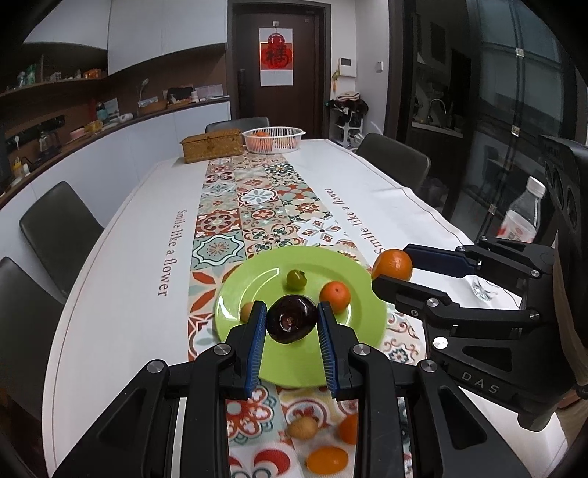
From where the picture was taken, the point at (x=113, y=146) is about 1084 mm away.
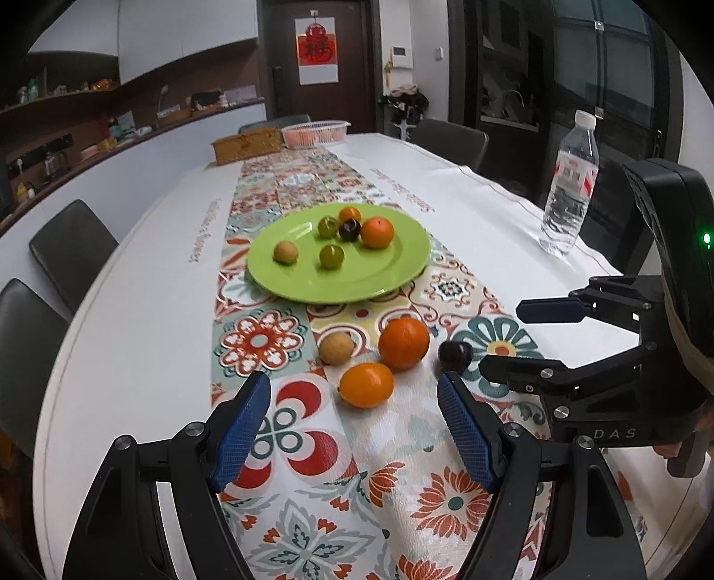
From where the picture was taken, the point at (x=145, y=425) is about 170 mm away.
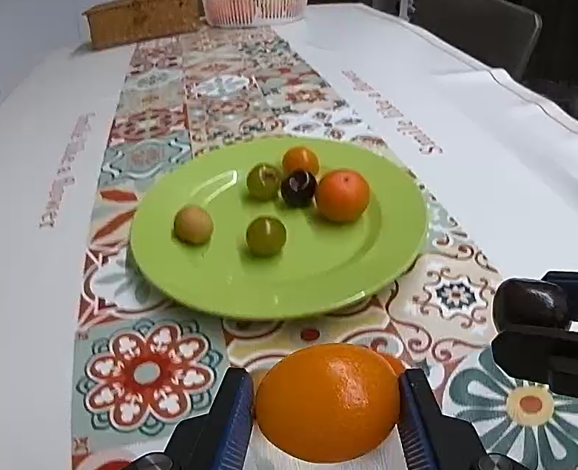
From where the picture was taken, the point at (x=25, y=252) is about 347 mm away.
